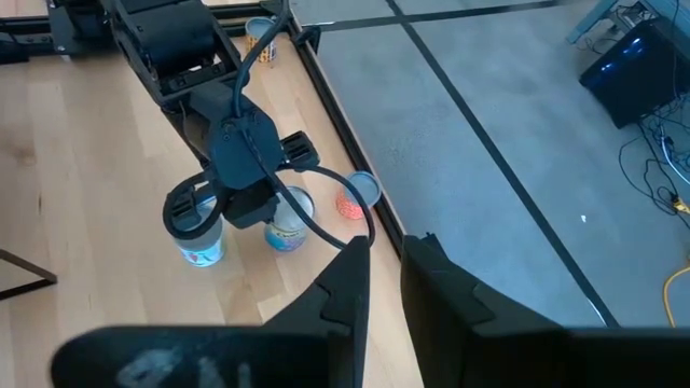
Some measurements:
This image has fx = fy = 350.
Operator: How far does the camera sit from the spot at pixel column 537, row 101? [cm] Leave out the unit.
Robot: 227.1
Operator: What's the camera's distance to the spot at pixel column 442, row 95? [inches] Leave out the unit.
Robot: 82.0
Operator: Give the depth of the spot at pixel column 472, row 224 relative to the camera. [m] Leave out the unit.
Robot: 1.704
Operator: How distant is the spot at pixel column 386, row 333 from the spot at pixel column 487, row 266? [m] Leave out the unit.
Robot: 1.249
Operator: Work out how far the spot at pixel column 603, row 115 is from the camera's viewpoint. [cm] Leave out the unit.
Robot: 237.0
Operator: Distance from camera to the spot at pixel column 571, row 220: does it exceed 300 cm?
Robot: no
